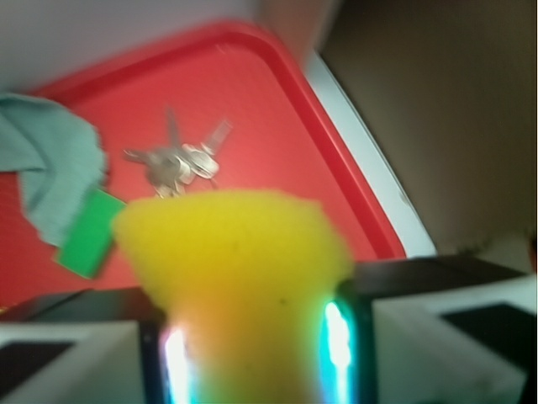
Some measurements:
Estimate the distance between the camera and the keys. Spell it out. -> Twenty-three centimetres
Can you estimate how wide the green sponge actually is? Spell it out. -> Three centimetres
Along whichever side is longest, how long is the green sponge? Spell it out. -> Six centimetres
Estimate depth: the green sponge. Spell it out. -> Twenty centimetres
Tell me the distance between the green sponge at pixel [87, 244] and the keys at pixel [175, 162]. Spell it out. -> Nine centimetres
